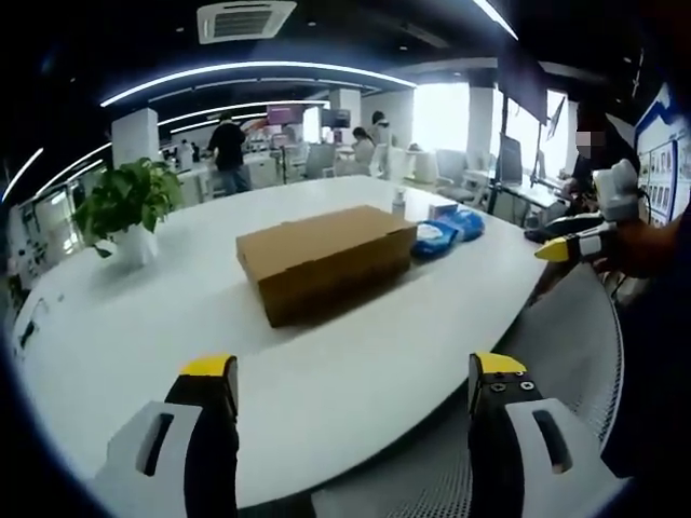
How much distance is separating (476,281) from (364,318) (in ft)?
0.819

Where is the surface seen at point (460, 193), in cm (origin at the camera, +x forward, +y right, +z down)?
(258.5, 134.3, -79.3)

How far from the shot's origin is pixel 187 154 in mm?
3943

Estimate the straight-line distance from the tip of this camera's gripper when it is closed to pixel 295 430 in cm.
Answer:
15.4

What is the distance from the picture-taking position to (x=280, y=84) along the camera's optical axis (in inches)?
170.01

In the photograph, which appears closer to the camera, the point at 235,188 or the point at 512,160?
the point at 512,160

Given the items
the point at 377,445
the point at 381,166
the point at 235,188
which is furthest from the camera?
the point at 381,166

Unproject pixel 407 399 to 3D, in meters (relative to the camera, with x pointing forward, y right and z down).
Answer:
(0.216, 0.060, 0.162)

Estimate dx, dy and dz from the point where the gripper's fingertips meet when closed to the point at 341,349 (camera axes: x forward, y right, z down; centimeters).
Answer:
(16.0, -1.4, 7.2)

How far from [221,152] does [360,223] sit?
8.994 feet

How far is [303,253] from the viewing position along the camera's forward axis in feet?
1.051

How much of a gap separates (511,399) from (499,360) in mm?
31

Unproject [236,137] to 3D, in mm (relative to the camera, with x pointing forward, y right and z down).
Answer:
(2271, -1448, -1471)

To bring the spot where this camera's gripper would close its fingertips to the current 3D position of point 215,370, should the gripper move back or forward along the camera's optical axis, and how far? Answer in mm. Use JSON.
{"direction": "back", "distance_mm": 45}

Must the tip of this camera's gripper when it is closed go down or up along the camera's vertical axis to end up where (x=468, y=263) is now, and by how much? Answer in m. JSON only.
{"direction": "up", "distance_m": 0.034}

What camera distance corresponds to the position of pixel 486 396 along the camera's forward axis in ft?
0.212

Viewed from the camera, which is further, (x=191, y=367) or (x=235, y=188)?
(x=235, y=188)

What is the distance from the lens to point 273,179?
3019 mm

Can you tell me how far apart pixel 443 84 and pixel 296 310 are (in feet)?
19.553

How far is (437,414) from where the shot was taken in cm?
20.0

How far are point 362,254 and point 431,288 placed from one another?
149 millimetres

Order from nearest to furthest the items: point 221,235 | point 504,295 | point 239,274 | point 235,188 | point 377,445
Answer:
point 377,445
point 504,295
point 239,274
point 221,235
point 235,188

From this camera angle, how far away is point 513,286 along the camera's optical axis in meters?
0.392

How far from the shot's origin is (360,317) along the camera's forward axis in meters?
0.337

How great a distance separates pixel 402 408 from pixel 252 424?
0.546 feet

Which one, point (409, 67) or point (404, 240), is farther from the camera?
point (409, 67)

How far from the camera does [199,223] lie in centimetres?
70.0
